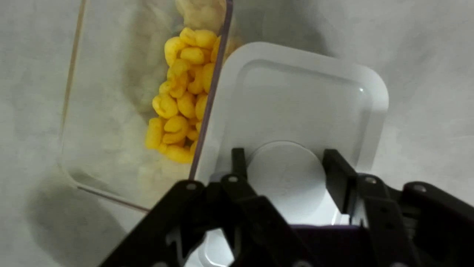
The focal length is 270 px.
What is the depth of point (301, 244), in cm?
7.7
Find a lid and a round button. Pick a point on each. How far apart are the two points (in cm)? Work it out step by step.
Lid: pixel (296, 96), depth ≈ 17.2 cm
Round button: pixel (287, 174), depth ≈ 16.5 cm
Offset in the image plane ≈ 4.9 cm
Depth offset = 17.2 - 16.5 = 0.7 cm
Straight-line distance = √(offset in the image plane² + depth offset²) = √(4.9² + 0.7²) = 4.9 cm
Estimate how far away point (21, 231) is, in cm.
39.5
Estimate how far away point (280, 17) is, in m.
0.30
